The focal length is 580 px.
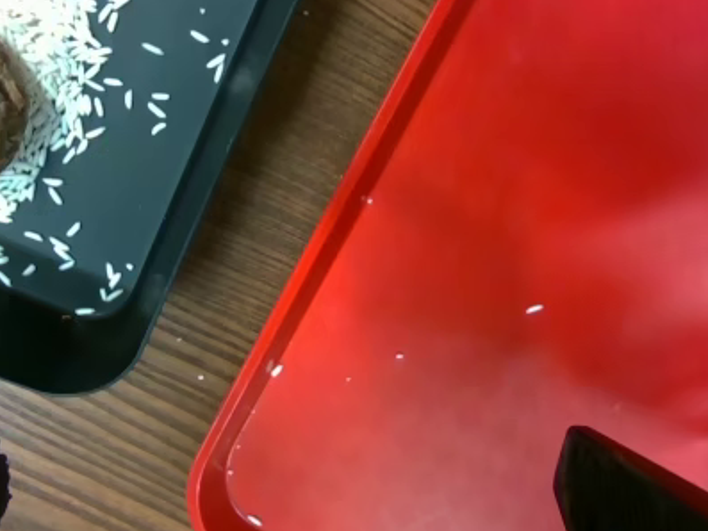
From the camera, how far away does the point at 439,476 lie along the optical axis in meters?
0.253

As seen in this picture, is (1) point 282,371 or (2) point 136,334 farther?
(1) point 282,371

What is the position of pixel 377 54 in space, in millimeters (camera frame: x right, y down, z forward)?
(7, -73, 199)

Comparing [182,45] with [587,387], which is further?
[587,387]

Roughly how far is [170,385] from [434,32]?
0.160m

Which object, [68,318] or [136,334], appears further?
[68,318]

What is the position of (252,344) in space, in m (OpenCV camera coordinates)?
(-0.040, 0.030, 0.220)

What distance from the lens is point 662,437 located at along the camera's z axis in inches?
10.64

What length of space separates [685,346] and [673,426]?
38 millimetres

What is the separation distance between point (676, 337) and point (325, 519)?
165mm

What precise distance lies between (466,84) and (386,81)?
28 millimetres

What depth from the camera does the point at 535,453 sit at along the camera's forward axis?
0.851 feet

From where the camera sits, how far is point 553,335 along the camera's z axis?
0.800ft

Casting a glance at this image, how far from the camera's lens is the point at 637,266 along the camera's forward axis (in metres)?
0.242

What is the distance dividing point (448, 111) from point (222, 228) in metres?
0.090

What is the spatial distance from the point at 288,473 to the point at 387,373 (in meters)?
0.059

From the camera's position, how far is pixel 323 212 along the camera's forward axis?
211 millimetres

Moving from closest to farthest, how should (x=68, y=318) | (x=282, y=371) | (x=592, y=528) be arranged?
1. (x=592, y=528)
2. (x=68, y=318)
3. (x=282, y=371)

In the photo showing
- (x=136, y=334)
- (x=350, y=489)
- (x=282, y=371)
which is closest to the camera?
(x=136, y=334)

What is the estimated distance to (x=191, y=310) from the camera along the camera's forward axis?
0.693 feet

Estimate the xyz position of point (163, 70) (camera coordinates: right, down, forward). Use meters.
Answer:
(-0.063, -0.064, 0.182)

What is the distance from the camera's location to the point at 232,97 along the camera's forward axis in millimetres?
185

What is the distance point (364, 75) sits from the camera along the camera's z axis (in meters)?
0.200
